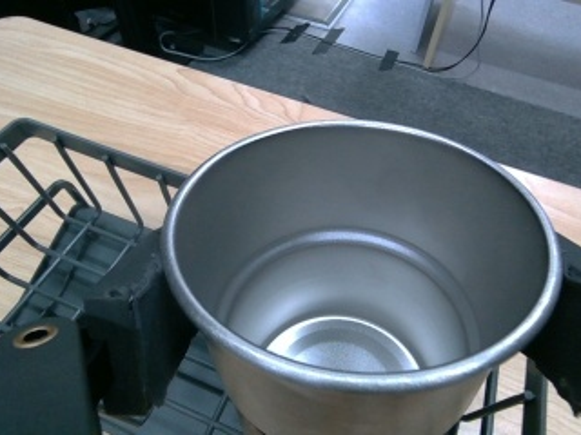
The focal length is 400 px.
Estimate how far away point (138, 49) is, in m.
1.445
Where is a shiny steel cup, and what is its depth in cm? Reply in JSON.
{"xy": [362, 249], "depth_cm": 11.8}
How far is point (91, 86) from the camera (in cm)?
34.9
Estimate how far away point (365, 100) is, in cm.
138.0
